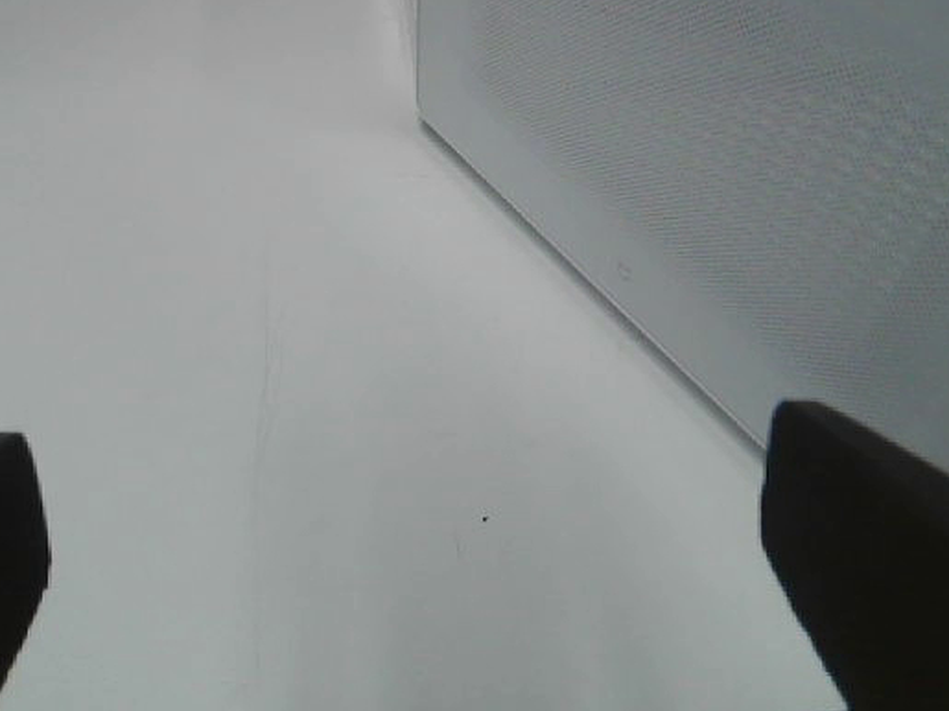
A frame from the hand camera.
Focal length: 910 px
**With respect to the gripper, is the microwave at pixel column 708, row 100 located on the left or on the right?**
Right.

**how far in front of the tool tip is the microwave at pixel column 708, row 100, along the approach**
23.8 centimetres.

